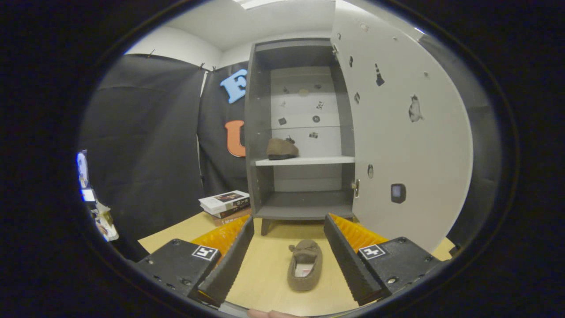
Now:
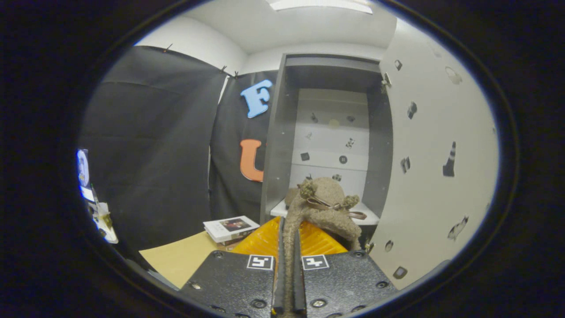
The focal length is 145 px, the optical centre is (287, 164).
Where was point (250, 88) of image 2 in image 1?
[228, 78]
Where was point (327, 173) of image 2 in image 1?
[304, 132]
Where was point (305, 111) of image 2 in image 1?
[277, 86]
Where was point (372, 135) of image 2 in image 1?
[338, 97]
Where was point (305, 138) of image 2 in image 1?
[280, 107]
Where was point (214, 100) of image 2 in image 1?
[196, 93]
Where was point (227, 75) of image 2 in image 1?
[205, 70]
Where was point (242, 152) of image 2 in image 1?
[227, 133]
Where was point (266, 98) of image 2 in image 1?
[244, 84]
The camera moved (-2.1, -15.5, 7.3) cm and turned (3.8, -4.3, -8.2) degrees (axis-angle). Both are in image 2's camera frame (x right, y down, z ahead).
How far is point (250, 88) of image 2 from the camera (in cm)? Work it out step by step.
Match in image 1: (228, 78)
Lens distortion: too large to triangulate
Depth by eye ≈ 102.7 cm
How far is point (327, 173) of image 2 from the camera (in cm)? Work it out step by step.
Match in image 1: (304, 132)
Lens distortion: too large to triangulate
Depth by eye ≈ 61.7 cm
